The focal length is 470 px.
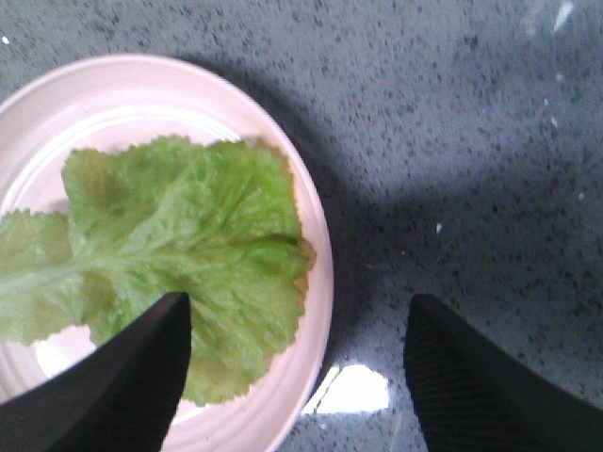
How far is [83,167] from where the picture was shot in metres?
0.21

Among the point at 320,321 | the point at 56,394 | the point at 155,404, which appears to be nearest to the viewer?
the point at 56,394

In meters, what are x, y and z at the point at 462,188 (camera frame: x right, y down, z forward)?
(0.068, -0.010, 0.197)

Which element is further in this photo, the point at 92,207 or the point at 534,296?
the point at 92,207

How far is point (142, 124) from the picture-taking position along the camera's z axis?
0.22m

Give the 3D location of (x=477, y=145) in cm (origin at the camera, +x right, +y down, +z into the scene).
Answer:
(7.4, -2.8, 19.8)

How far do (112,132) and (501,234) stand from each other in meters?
0.18

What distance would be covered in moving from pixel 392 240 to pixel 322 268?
3.7 cm

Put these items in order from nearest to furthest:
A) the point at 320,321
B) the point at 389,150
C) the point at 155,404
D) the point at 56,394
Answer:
the point at 56,394
the point at 155,404
the point at 320,321
the point at 389,150

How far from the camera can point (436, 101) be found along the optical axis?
0.668 feet

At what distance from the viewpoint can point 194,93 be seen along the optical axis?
0.688ft

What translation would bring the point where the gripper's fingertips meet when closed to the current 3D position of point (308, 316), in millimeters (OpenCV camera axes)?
(3, 13, 69)

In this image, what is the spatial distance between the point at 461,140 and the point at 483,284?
2.39 inches

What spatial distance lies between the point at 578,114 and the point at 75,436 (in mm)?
203

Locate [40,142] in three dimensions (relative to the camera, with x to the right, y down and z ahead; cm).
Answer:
(-12.7, -3.4, 23.0)

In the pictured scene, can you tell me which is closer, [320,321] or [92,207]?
[320,321]

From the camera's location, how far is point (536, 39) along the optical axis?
0.648 feet

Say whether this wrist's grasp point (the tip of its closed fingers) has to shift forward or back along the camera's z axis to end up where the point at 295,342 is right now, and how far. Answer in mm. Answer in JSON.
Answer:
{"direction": "forward", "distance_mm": 70}

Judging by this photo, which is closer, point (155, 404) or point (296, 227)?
point (155, 404)

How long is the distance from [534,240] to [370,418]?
9.9cm

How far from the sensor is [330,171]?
0.21 m

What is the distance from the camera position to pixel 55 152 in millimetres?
232

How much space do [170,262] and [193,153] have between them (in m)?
0.05

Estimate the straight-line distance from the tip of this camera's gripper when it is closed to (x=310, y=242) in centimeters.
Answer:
7.2

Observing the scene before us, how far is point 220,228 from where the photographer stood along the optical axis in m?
0.20

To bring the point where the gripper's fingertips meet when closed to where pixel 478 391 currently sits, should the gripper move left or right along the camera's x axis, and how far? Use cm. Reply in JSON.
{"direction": "right", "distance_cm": 3.0}

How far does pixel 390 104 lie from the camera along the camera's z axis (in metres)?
0.21
